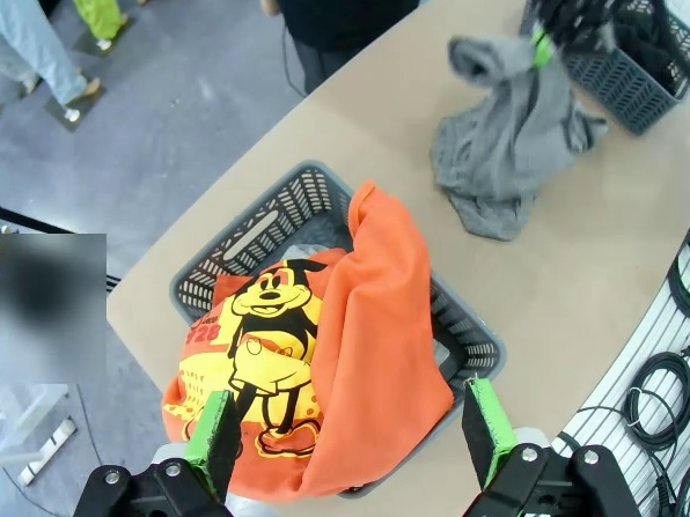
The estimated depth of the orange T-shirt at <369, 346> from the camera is 37.8 cm.
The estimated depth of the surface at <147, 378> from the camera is 141.5 cm.
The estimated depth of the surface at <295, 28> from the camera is 71.9 cm.
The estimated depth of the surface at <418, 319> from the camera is 41.5 cm.
